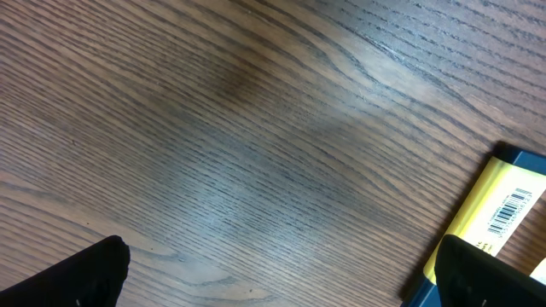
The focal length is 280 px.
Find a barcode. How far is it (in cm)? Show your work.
Pixel: (516, 200)
Edge pixels: (493, 232), (524, 190)
Span in the image = sqrt((524 - 493)^2 + (232 - 190)^2) = 52 px
Physical span: about 2.5 cm
Distance from the camera = focal length * physical span / span in the image = 280 * 2.5 / 52 = 13.5 cm
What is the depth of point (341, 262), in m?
0.172
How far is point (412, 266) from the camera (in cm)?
16.8
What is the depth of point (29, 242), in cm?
19.3
